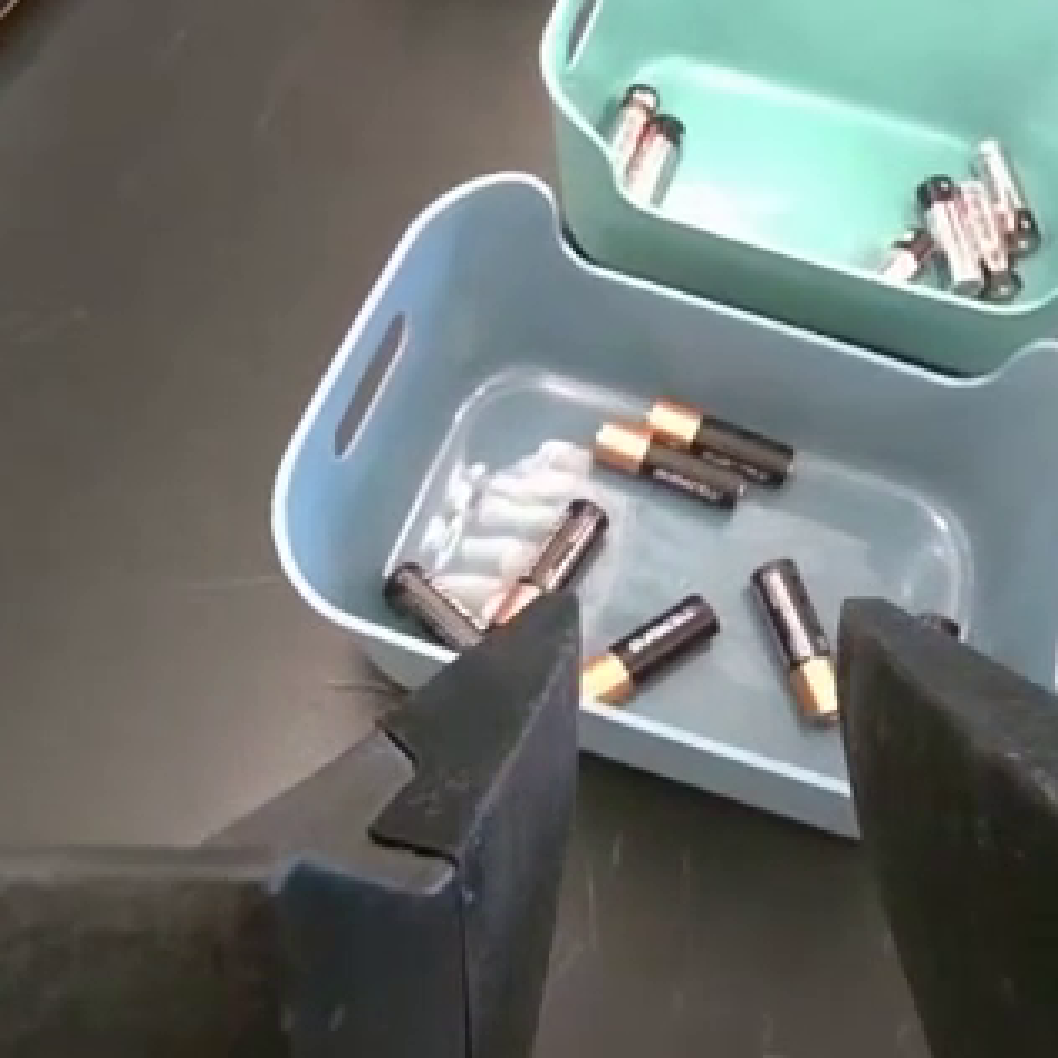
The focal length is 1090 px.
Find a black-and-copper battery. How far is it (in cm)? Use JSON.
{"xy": [778, 584], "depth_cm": 32.1}
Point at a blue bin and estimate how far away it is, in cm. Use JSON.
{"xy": [962, 477], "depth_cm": 33.7}
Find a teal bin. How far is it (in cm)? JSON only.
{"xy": [852, 38], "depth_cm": 42.0}
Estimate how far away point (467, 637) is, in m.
0.303
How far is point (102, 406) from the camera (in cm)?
34.2
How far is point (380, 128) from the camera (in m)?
0.412
